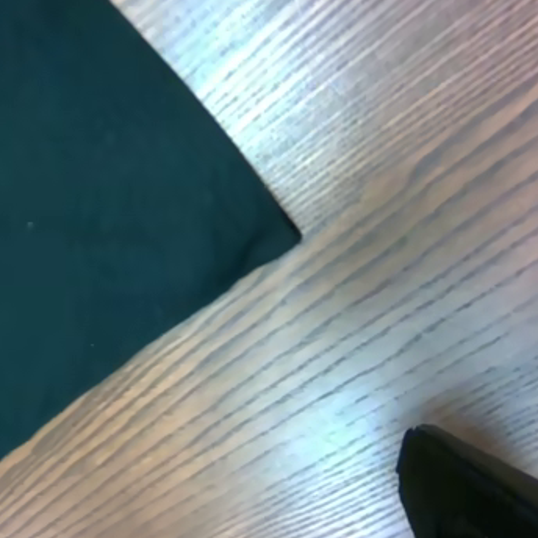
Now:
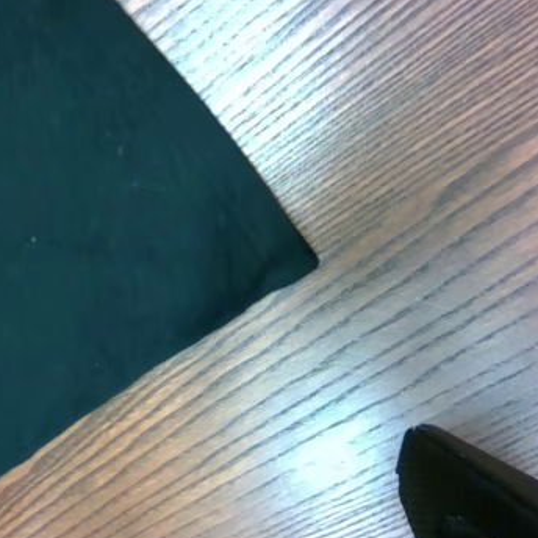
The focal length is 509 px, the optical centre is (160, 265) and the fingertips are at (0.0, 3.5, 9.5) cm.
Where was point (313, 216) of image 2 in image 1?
[295, 193]
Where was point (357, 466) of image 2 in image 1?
[346, 437]
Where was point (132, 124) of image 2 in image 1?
[121, 112]
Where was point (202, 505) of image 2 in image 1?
[197, 482]
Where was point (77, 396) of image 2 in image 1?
[74, 376]
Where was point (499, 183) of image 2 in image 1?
[470, 156]
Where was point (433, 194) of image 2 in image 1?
[408, 168]
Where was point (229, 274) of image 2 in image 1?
[216, 252]
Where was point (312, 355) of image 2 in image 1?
[298, 329]
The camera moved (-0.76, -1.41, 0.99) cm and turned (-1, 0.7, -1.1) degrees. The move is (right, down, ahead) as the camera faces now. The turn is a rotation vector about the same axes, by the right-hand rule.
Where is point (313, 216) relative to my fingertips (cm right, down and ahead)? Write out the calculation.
In image 1: (295, 193)
Lens distortion: small
Corrected for the turn = (295, 193) rotated by (1, -0.7, 1.1) degrees = (290, 187)
Disparity in y = 187 − 216 = -29 px
Pixels from centre = 187 − 265 = -78 px
Depth = (focal length × move down − pixels from centre × move ahead) ÷ disparity = (509 × (-1.41) − (-78) × 0.99) ÷ (-29) = (-717.69 − (-77.22)) ÷ (-29) = -640.47 ÷ (-29) = 22.1 cm
Right of the camera = (x − centre x) × depth ÷ focal length = (313 − 160) × 22.1 ÷ 509 = 6.6 cm
Down from the camera = (y − centre y) × depth ÷ focal length = (216 − 265) × 22.1 ÷ 509 = -2.1 cm
From the fingertips = (right, down, depth) − fingertips = (6.6, -2.1, 22.1) − (0.0, 3.5, 9.5) = (6.6, -5.6, 12.6) cm
If I closed now, would that point be between the fingertips? no
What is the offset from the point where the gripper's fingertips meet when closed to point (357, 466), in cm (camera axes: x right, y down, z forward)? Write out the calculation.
In image 1: (346, 437)
Lens distortion: small
Corrected for the turn = (346, 437) rotated by (1, -0.7, 1.1) degrees = (335, 430)
Disparity in y = 430 − 466 = -36 px
Pixels from centre = 430 − 265 = 165 px
Depth = (focal length × move down − pixels from centre × move ahead) ÷ disparity = (509 × (-1.41) − 165 × 0.99) ÷ (-36) = (-717.69 − 163.35) ÷ (-36) = -881.04 ÷ (-36) = 24.5 cm
Right of the camera = (x − centre x) × depth ÷ focal length = (357 − 160) × 24.5 ÷ 509 = 9.5 cm
Down from the camera = (y − centre y) × depth ÷ focal length = (466 − 265) × 24.5 ÷ 509 = 9.7 cm
From the fingertips = (right, down, depth) − fingertips = (9.5, 9.7, 24.5) − (0.0, 3.5, 9.5) = (9.5, 6.2, 15.0) cm
If I closed now, would that point be between the fingertips? no
